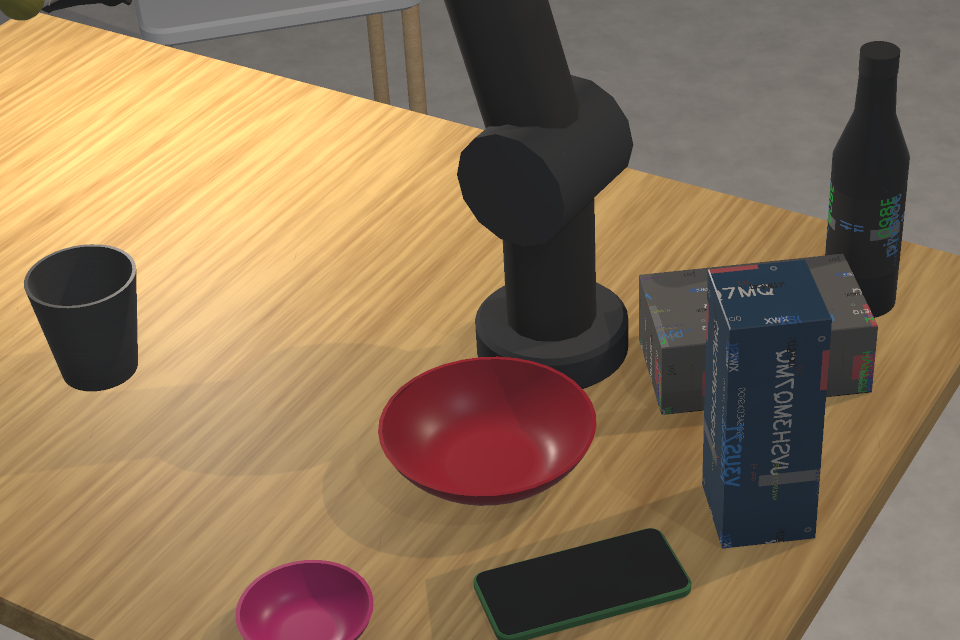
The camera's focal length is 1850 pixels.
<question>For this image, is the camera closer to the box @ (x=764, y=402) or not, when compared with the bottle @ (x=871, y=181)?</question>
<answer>Yes.</answer>
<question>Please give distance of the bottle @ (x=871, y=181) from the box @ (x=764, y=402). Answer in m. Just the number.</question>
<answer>0.29</answer>
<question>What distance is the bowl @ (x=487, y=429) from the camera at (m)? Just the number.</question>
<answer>1.42</answer>
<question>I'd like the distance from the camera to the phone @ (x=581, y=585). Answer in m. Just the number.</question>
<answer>1.27</answer>
